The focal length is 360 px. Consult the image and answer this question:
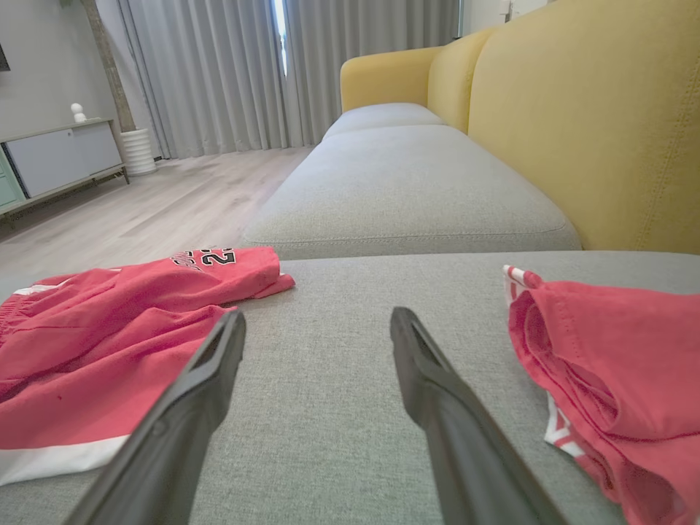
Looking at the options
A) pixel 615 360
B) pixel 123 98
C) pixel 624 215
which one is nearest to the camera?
pixel 615 360

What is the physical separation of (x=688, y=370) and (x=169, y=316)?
0.308m

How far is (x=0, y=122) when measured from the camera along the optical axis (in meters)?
2.040

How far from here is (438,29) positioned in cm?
317.4

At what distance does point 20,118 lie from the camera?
2.181 meters

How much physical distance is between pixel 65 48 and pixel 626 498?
3729mm

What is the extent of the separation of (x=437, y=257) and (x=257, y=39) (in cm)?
359.7

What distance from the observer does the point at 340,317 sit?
0.286m

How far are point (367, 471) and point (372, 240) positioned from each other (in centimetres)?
42.0

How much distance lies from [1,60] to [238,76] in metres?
1.834

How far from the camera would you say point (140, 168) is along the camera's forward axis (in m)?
3.027

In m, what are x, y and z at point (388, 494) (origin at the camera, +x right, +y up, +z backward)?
(0.018, -0.107, -0.160)

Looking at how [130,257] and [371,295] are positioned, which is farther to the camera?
[130,257]

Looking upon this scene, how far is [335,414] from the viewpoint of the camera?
7.86 inches

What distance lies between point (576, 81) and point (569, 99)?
3.1cm

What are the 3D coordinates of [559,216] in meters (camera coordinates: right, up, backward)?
(0.319, 0.070, -0.588)

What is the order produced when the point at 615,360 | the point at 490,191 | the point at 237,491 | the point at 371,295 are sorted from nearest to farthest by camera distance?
the point at 237,491 < the point at 615,360 < the point at 371,295 < the point at 490,191

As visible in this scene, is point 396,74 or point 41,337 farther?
point 396,74

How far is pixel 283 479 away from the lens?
0.546 ft

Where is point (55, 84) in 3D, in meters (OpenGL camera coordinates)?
(-2.139, 1.312, -2.464)

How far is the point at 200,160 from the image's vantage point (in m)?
3.467

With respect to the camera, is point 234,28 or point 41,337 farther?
point 234,28

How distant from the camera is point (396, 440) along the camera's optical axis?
18.5 cm
